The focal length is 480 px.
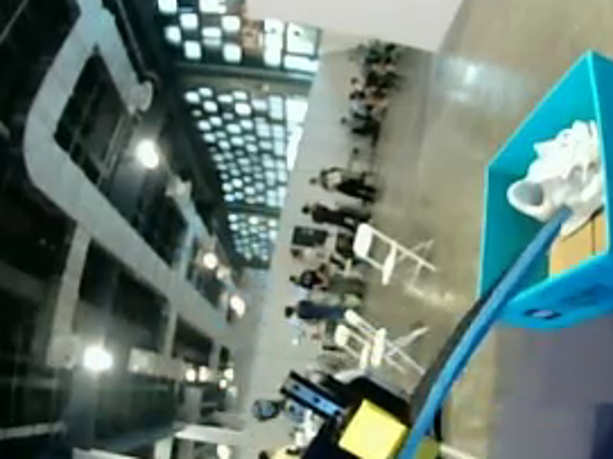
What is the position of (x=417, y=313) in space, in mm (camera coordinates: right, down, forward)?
(1136, 851, 4739)

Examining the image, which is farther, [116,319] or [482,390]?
[116,319]

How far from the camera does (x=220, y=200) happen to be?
8.523 m

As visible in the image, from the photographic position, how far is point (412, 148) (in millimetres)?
6322

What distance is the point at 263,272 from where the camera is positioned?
8110mm

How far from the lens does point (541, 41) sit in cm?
282.7

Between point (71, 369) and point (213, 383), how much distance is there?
2498mm

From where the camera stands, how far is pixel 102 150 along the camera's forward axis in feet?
22.428

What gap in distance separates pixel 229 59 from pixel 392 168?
10.802 feet

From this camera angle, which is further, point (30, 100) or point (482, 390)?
point (30, 100)

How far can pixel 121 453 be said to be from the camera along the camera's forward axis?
675.1cm

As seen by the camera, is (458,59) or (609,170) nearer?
(609,170)

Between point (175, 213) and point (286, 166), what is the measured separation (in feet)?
7.053

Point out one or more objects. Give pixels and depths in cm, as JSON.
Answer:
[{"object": "insole", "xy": [451, 365], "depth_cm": 18.2}]

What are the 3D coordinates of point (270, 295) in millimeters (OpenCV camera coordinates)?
(-572, 1012, 7429)

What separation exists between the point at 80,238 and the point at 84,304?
975 millimetres

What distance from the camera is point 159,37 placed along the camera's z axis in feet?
23.977

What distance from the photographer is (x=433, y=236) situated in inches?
185.18
